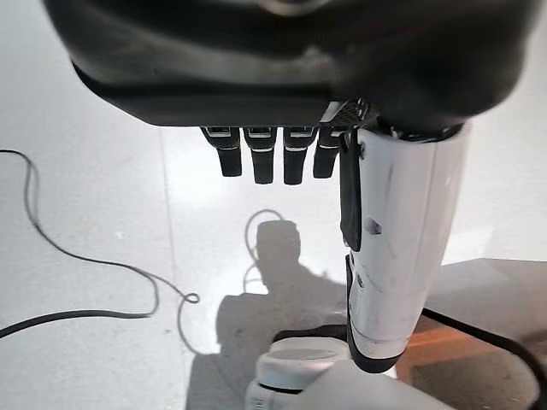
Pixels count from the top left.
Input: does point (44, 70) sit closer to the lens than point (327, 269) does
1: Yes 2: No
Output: 2
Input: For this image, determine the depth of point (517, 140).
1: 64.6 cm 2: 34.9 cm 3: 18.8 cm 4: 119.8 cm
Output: 1
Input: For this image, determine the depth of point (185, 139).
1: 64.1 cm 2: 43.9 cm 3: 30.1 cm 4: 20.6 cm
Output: 1
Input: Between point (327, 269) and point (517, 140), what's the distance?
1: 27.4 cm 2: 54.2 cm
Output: 2
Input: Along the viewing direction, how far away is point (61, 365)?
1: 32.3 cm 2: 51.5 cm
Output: 2
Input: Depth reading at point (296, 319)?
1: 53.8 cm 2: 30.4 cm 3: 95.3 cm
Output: 1
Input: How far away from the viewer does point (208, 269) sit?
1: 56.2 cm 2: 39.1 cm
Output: 1
